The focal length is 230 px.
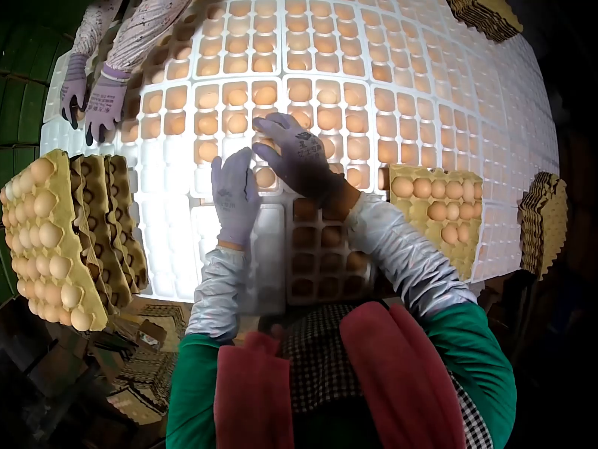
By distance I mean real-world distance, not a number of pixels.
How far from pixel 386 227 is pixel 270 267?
27.5 cm

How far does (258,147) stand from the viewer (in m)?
0.331

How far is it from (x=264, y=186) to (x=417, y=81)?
17.48 inches

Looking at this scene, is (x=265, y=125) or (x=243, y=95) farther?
(x=243, y=95)

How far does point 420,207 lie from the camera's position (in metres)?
0.440

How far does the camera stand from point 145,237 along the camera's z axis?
1.361 ft

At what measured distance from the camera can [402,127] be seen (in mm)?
437

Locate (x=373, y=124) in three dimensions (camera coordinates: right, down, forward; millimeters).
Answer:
(155, -201, 420)

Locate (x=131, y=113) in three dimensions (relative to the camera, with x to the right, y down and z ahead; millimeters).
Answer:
(-371, -255, 372)

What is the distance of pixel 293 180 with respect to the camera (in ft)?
1.044

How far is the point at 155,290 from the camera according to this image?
43.8 centimetres

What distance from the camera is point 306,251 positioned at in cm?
47.0

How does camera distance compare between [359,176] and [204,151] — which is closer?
[204,151]

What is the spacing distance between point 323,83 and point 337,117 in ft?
0.266

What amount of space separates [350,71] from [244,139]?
0.881ft

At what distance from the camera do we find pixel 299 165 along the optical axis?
304mm

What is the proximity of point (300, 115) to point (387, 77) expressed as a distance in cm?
22.4

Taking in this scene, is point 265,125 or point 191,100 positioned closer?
point 265,125

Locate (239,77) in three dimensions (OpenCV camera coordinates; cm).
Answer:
(-10.9, -28.9, 37.3)

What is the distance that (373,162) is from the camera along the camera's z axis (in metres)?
0.439

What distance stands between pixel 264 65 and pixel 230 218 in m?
0.327
